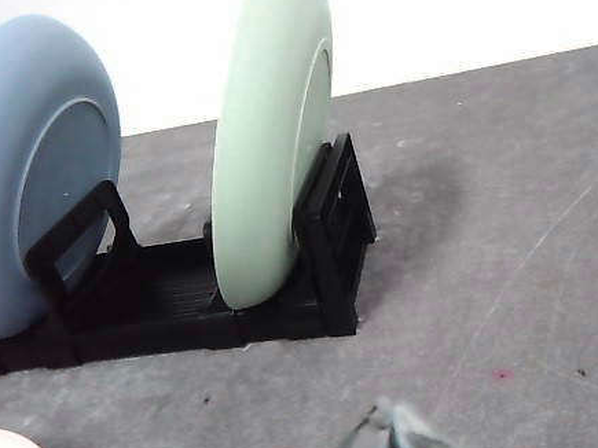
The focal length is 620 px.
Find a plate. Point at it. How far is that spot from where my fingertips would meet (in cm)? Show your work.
Where the fingertips would meet: pixel (392, 420), depth: about 13.4 cm
Plate: pixel (32, 117), depth: about 32.3 cm
Forward = object depth - fingertip depth = 32.3 - 13.4 = 18.9 cm
Right of the fingertips: about -18.7 cm
Down from the fingertips: about -12.1 cm
Total distance = sqrt(forward^2 + right^2 + down^2) = sqrt(18.9^2 + (-18.7)^2 + (-12.1)^2) = 29.2 cm
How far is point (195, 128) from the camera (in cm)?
77.2
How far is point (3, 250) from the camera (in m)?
0.33
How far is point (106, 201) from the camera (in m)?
0.43
